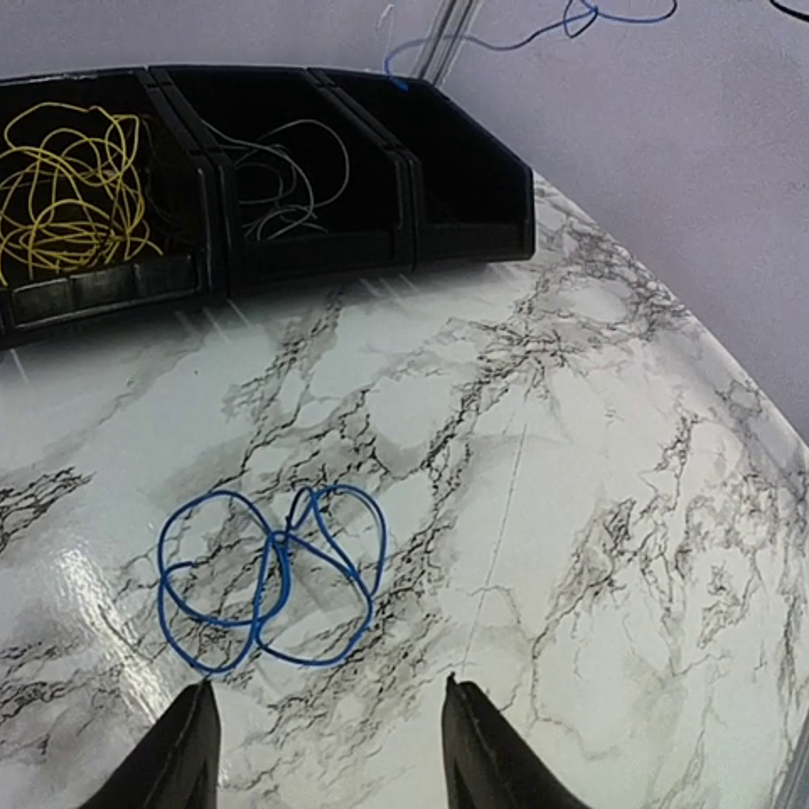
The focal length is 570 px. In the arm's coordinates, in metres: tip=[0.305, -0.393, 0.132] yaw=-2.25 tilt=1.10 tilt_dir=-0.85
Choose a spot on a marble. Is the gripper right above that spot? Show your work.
Marble: at (616, 530)
Spot straight below the gripper: (236, 746)
Gap right in the picture ≈ 0.211 m
Gap up in the picture ≈ 0.111 m
Picture right, in the arm's axes = (cos(yaw), sin(yaw)) = (cos(-2.25), sin(-2.25)) = (-0.628, -0.778)
Picture up, in the arm's axes = (-sin(yaw), cos(yaw)) = (0.778, -0.628)
Move = gap right × picture right + gap up × picture up = 0.211 × (-0.628, -0.778) + 0.111 × (0.778, -0.628) = (-0.046, -0.234) m
Target = tip + move = (0.305, -0.393) + (-0.046, -0.234) = (0.259, -0.627) m
Length of the move = √((-0.046)² + (-0.234)²) = 0.238 m
Lined up (within 0.02 m)? 0.238 ≥ 0.02, so no
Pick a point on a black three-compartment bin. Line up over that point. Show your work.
Black three-compartment bin: at (272, 176)
Spot straight below the gripper: (236, 746)
Gap right in the picture ≈ -0.007 m (measured parallel to the ground, though from here the point appears right of the landing spot)
Gap up in the picture ≈ 0.350 m
Picture right, in the arm's axes = (cos(yaw), sin(yaw)) = (cos(-2.25), sin(-2.25)) = (-0.628, -0.778)
Picture up, in the arm's axes = (-sin(yaw), cos(yaw)) = (0.778, -0.628)
Move = gap right × picture right + gap up × picture up = -0.007 × (-0.628, -0.778) + 0.350 × (0.778, -0.628) = (0.277, -0.214) m
Target = tip + move = (0.305, -0.393) + (0.277, -0.214) = (0.582, -0.607) m
Length of the move = √(0.277² + (-0.214)²) = 0.350 m
Lined up already (within 0.02 m)? 0.350 ≥ 0.02, so no
